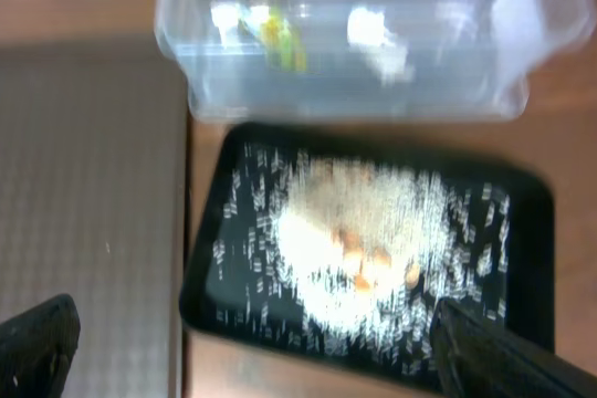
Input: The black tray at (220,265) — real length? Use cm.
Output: 28.3cm.
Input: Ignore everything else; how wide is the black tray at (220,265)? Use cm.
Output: 19.7cm.
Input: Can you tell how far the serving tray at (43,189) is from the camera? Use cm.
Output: 35.7cm.
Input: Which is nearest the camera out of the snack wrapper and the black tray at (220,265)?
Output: The black tray.
